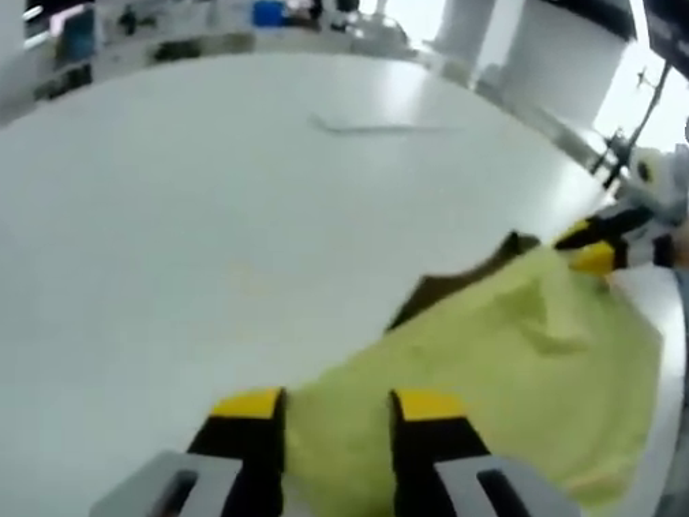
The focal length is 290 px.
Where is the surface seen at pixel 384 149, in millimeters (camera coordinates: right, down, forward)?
(44, -121, 304)

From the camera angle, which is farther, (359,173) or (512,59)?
(512,59)

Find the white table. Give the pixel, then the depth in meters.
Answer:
(160, 262), 0.152 meters

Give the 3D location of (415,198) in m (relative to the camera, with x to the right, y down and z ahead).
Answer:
(0.063, -0.053, 0.248)

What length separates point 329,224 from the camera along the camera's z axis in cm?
20.2

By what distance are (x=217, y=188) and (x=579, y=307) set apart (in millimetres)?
313

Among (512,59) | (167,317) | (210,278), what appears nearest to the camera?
(167,317)

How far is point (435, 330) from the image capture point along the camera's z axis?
14.9 centimetres

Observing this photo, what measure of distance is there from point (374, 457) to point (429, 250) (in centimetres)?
14.5

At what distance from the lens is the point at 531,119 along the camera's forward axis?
11.267 ft

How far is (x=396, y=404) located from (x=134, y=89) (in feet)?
2.068

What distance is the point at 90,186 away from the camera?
0.604 feet

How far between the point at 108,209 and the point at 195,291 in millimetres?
121

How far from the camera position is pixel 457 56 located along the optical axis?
10.762 feet

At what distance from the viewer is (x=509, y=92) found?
3488 millimetres

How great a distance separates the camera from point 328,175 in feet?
0.800

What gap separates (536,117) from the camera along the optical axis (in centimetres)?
335.3
